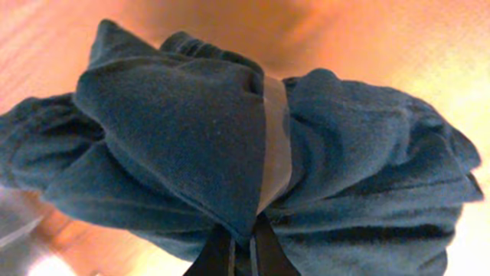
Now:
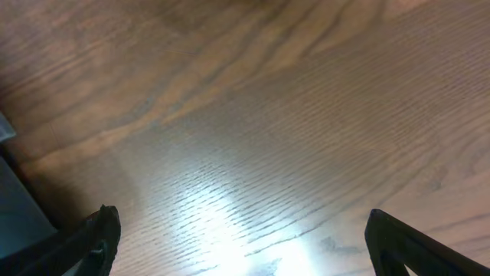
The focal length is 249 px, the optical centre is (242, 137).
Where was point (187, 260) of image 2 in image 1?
out of view
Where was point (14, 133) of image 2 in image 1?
[42, 218]
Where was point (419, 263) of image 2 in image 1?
on the gripper
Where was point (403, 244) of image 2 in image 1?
on the gripper
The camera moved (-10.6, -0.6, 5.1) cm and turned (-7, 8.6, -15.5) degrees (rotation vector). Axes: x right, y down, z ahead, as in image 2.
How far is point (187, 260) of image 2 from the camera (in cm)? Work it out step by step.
Same point in image 1: out of view, so can't triangulate
Depth by eye ~ 26.4 cm
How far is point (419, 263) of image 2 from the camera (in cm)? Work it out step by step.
Same point in image 1: it moves with the camera, so can't triangulate
Depth by eye ~ 6.7 cm
